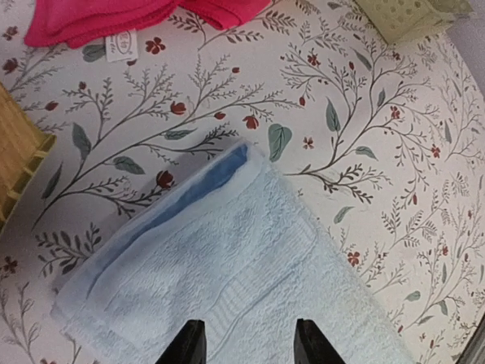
The light blue towel located at [228, 252] is the target. Which way does the pink towel located at [74, 22] have to move in the image to reach it, right or left?
Answer:
Right.
Picture the camera frozen in place: which way must the basket located at [399, 19] move to reach the horizontal centre of the image?
Answer:
Left.
If the gripper moves 30 cm forward, will its fingertips undershoot the basket located at [399, 19]? Answer yes or no.
Answer:
No.
In camera depth, does carrying the pink towel located at [74, 22] to the basket located at [399, 19] take it farther from the lens or closer to the lens?
Answer:
Farther.
which way vertically in the image should the gripper go to move toward the basket located at [399, 19], down or up?
Answer:
Up.
In image coordinates, must the pink towel located at [74, 22] move up or down to reach the light blue towel located at [228, 252]?
Answer:
Down.
Would the fingertips overshoot the level of the light blue towel located at [228, 252] were the gripper moved 10 cm forward along its axis? Answer yes or no.
Answer:
Yes.
